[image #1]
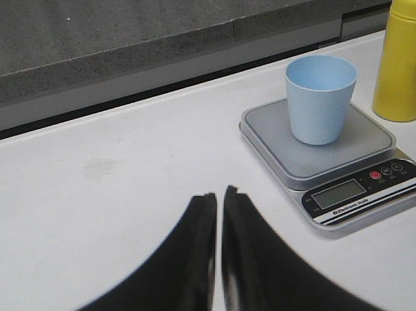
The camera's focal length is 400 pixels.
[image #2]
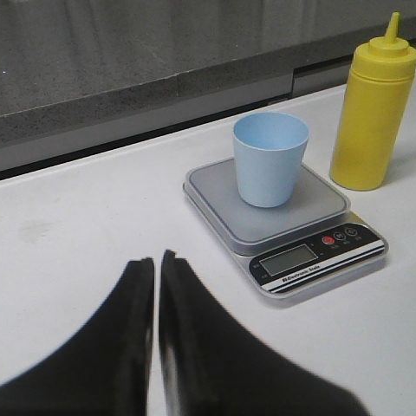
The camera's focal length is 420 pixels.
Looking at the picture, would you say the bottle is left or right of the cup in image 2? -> right
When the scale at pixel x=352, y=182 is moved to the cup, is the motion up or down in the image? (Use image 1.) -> up
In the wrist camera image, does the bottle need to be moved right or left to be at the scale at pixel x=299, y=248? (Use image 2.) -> left
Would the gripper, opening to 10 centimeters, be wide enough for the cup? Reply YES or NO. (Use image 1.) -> YES
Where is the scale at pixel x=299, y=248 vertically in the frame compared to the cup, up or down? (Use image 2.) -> down
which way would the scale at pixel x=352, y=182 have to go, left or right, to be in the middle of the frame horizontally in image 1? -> left
